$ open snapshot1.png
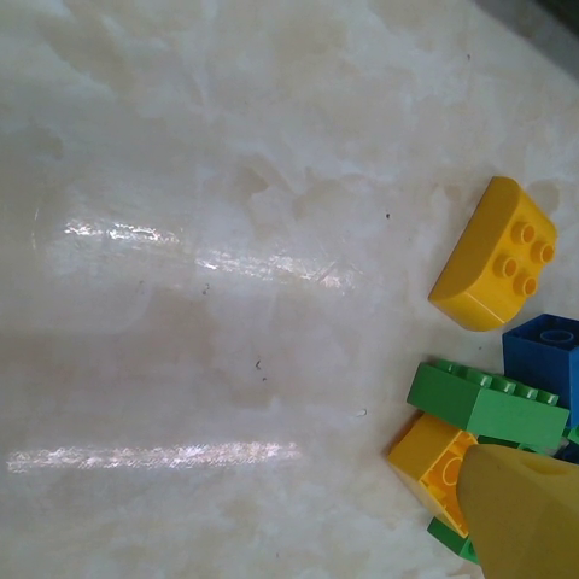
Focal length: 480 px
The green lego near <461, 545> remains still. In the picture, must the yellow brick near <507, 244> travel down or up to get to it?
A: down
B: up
A
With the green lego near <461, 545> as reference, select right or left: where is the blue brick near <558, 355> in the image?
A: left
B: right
B
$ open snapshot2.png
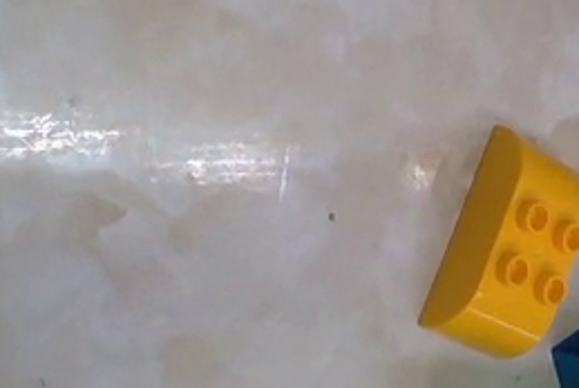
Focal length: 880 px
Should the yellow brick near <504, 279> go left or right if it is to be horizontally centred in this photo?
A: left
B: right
A
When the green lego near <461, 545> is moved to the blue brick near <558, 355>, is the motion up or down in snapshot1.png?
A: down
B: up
B
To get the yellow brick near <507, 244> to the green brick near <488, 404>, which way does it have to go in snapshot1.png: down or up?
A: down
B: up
A
